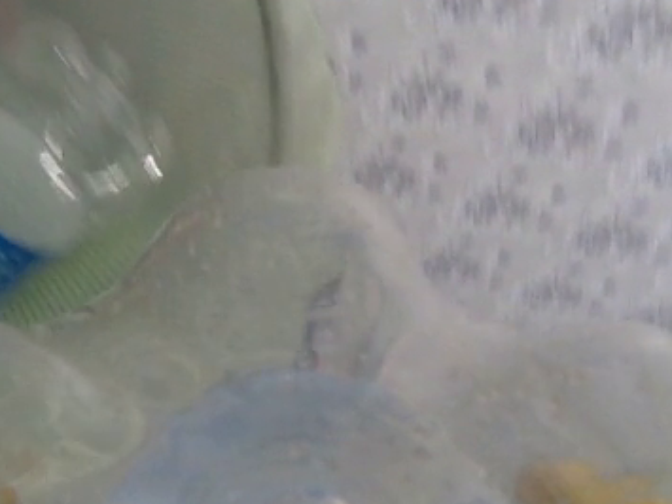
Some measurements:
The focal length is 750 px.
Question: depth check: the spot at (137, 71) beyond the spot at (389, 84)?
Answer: no

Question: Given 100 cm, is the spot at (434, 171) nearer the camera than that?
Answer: yes

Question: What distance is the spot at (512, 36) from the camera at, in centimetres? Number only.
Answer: 44.9

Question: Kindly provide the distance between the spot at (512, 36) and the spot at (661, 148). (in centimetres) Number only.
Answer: 12.9

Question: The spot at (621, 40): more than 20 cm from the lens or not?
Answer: yes

